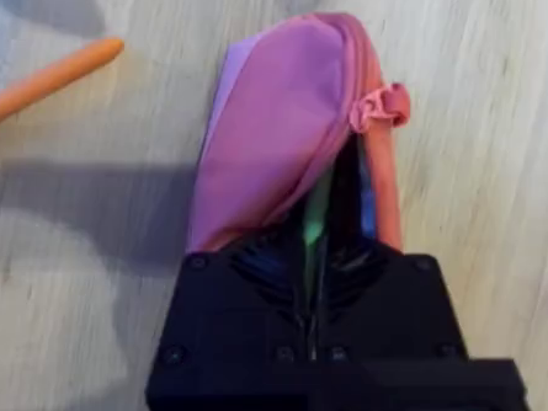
[INFO] viewer distance to the spot at pixel (142, 307): 25.2 centimetres
[INFO] the spot at pixel (128, 19) camera range: 23.2 centimetres
[INFO] camera range to the spot at pixel (52, 97): 22.7 centimetres
[INFO] range to the spot at pixel (79, 75): 22.5 centimetres
[INFO] distance from camera to the spot at pixel (85, 331): 24.6 centimetres
[INFO] estimated depth of the spot at pixel (181, 215): 25.2 centimetres
